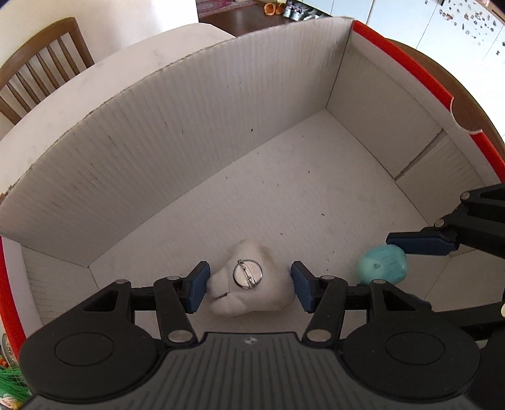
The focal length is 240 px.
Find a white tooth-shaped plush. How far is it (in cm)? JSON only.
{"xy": [274, 292], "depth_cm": 13.5}
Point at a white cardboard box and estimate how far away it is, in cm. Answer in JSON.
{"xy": [307, 138], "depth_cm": 20.6}
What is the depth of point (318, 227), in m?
0.178
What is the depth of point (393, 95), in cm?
14.1
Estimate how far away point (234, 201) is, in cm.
18.6
